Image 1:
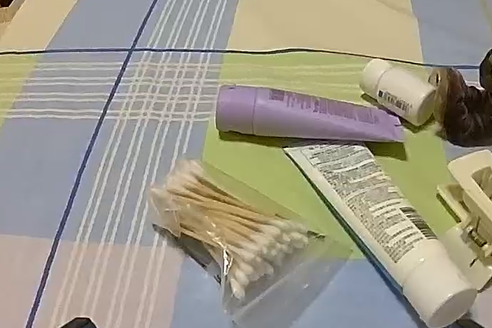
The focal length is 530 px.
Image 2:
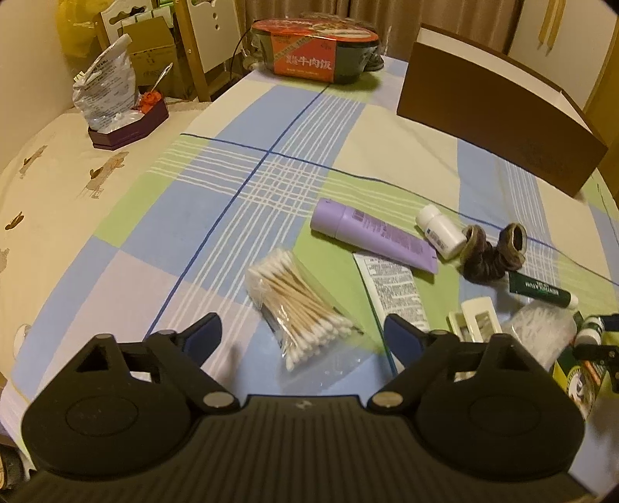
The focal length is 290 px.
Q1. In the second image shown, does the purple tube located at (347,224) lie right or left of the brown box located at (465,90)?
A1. left

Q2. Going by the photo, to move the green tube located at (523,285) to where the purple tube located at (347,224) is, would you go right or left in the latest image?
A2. left

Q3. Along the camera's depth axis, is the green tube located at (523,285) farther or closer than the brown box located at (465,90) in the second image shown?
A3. closer

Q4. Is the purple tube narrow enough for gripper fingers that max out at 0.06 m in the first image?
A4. Yes.

